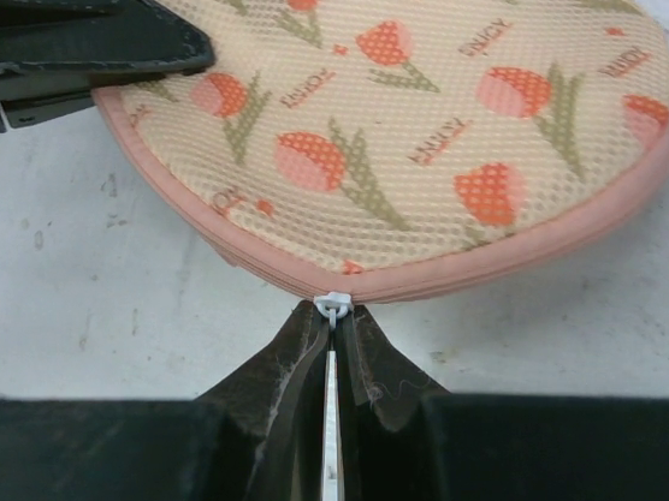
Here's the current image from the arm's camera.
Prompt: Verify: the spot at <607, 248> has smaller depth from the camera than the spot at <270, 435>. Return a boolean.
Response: false

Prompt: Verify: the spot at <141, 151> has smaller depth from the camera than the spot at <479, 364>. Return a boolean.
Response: true

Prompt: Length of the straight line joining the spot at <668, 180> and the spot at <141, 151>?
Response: roughly 19.0 centimeters

